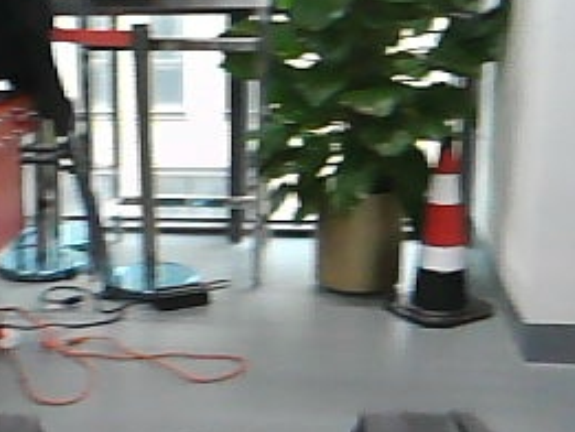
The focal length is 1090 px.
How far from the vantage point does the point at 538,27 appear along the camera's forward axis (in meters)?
2.48

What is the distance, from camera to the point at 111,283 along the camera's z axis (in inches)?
111.61

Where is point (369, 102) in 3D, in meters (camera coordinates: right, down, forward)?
(0.198, -0.278, 2.692)

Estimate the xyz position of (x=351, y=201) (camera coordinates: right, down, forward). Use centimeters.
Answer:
(16.1, -3.6, 279.7)

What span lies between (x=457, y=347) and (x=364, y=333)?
224 millimetres

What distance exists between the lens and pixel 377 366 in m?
2.53

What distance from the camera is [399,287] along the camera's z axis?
9.835 feet

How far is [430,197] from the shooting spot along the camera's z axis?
2782 mm

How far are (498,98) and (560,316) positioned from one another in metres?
0.65

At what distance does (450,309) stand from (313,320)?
0.35 m

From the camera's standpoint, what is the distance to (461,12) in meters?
2.83

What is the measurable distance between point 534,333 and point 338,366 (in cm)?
46.6

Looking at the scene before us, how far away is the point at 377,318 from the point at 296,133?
0.52m

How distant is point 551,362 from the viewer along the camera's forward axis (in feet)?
8.55

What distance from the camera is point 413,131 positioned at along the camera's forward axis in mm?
2744

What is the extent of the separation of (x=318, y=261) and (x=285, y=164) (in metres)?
0.31

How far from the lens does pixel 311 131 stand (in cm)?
285.9

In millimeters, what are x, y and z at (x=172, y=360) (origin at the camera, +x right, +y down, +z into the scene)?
(-269, 339, 2546)
